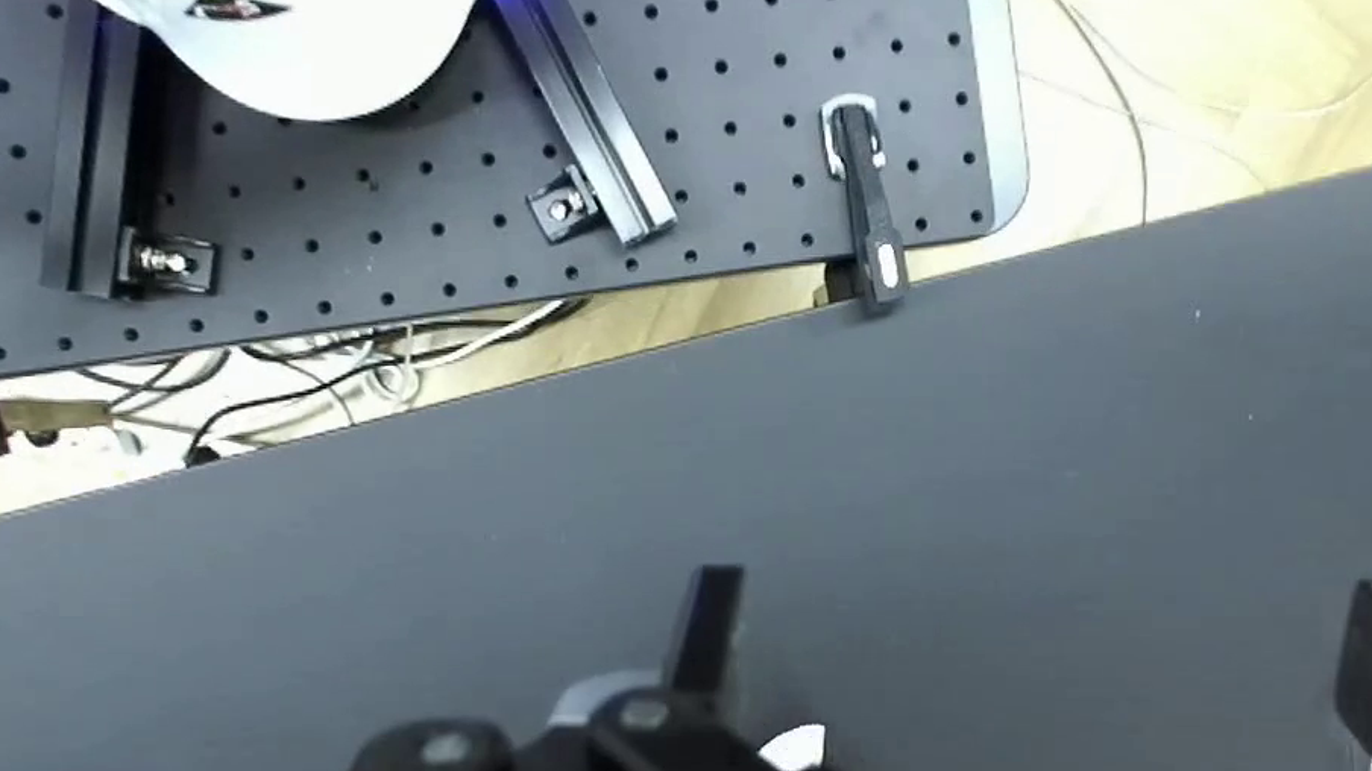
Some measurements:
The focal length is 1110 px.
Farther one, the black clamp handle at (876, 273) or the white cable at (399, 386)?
The white cable

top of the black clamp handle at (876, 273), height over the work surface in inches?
Approx. 0.9 inches

